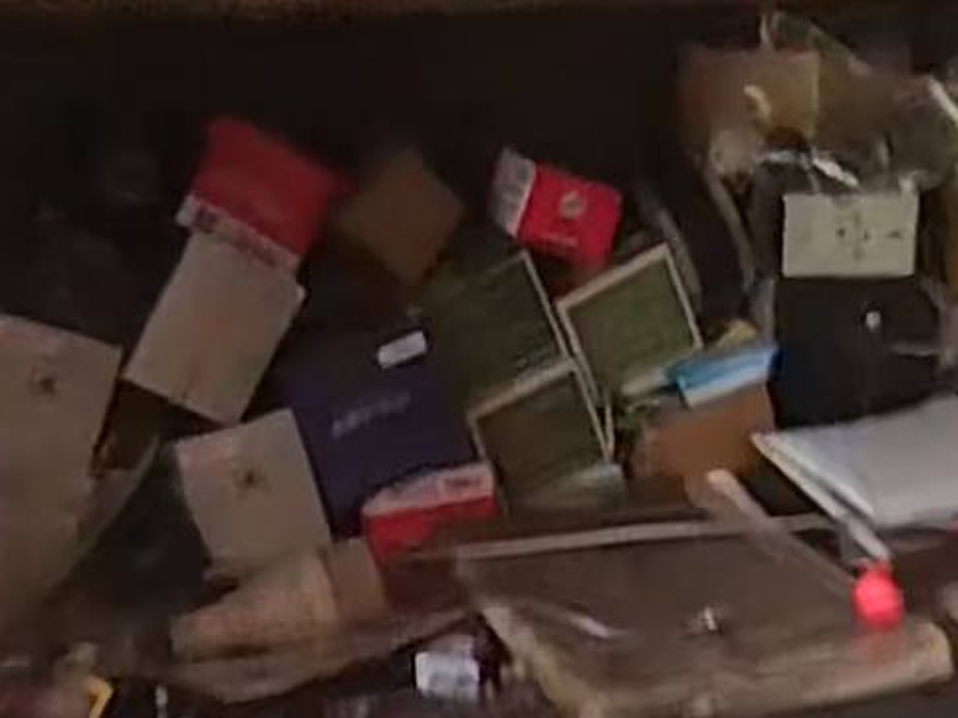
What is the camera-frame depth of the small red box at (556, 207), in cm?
92.3
